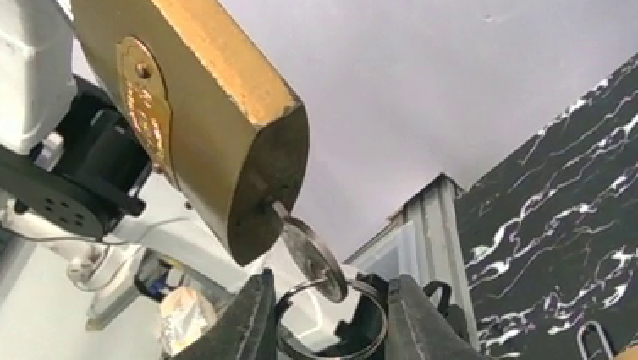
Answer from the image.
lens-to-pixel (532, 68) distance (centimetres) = 82.6
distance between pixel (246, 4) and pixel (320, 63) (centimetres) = 10.6
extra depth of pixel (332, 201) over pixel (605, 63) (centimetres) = 16.1
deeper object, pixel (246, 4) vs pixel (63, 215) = pixel (246, 4)
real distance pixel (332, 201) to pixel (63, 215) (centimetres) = 45.2
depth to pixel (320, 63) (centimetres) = 84.1
